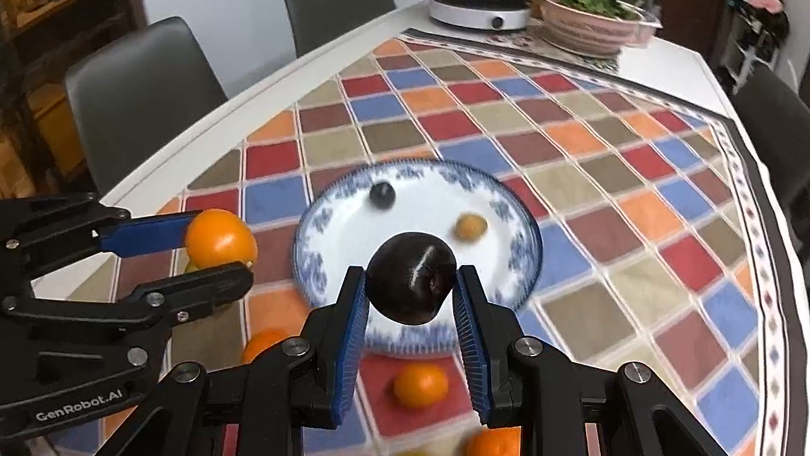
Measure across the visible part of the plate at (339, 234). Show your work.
Actual size ≈ 21.8 cm
Edge pixels: (296, 232), (539, 234)
Size in pixels = √((539 − 296)² + (234 − 232)²) = 243 px
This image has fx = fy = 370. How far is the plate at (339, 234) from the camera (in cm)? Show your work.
Distance = focal length × actual size / size in pixels = 370 × 21.8 / 243 = 33.2 cm
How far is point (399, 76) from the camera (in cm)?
59.2
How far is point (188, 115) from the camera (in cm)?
77.1
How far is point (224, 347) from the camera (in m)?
0.243
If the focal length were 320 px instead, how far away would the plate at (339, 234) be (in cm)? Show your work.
Distance = focal length × actual size / size in pixels = 320 × 21.8 / 243 = 28.7 cm
